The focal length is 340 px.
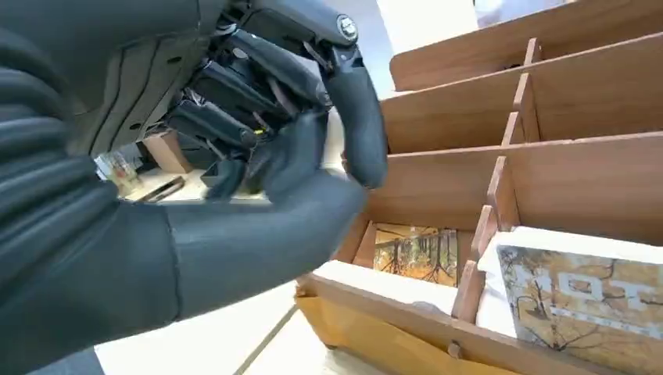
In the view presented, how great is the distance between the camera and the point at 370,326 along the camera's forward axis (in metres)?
0.170

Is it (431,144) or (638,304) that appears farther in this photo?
(431,144)

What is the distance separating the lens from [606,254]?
7.8 centimetres

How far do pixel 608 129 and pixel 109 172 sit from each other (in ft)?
3.848

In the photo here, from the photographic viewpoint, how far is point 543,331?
0.338 feet

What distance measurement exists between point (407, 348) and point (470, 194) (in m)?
0.083

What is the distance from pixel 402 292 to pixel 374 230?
0.076 m

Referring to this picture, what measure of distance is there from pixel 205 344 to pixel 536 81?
0.972 ft

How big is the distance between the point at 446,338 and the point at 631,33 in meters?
0.166

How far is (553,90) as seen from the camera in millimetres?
169

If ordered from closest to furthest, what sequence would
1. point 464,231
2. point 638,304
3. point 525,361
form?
1. point 638,304
2. point 525,361
3. point 464,231

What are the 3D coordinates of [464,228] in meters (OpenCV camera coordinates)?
(0.076, 0.022, 0.195)

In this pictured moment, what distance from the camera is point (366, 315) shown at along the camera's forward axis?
167 mm

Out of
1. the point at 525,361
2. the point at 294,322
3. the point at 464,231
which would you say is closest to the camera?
the point at 525,361

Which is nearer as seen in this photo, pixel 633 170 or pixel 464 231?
pixel 633 170

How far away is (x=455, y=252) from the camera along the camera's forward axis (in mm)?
191

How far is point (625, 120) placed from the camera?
0.158 m

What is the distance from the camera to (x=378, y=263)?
21.7 centimetres

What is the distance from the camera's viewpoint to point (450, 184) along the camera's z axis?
0.182 metres

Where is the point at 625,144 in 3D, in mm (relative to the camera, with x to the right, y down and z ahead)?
(109, -17, 124)

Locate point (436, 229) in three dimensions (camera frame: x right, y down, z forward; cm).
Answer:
(6.4, 2.4, 20.7)

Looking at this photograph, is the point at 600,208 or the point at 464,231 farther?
the point at 464,231

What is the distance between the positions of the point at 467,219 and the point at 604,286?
0.109 meters
